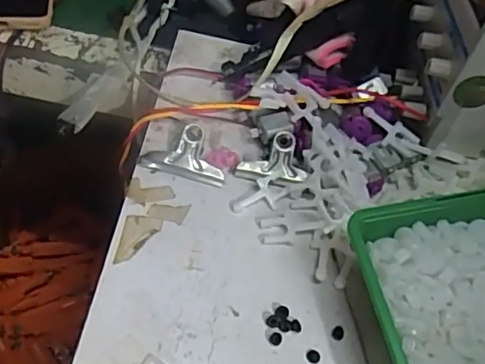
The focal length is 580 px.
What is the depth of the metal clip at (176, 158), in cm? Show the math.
Opposite edges: (139, 156), (224, 178)
Real span: about 5.8 cm
Apparent span = sqrt((224 - 139)^2 + (178 - 156)^2) = 88 px
Distance = focal length * real span / apparent span = 580 * 5.8 / 88 = 38.2 cm
